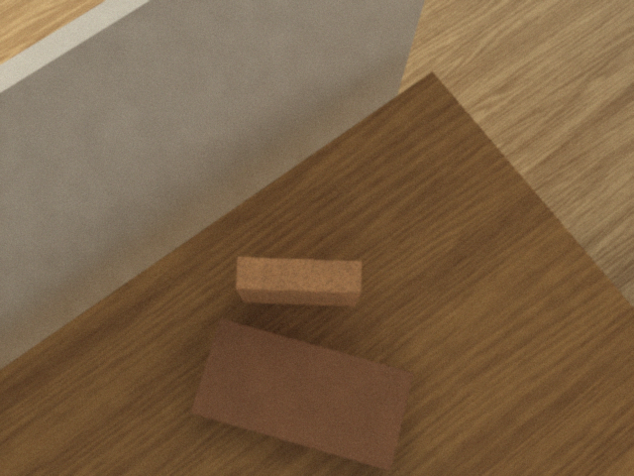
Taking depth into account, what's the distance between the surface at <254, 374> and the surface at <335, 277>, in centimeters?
15.8 cm
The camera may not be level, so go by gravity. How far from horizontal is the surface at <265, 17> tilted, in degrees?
90 degrees
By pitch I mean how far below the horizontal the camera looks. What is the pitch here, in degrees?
76 degrees
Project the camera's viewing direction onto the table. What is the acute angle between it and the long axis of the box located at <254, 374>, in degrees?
78 degrees
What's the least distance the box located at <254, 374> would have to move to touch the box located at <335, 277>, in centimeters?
3.0 cm
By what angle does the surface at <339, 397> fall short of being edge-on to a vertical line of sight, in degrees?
90 degrees
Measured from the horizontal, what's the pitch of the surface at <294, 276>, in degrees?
0 degrees
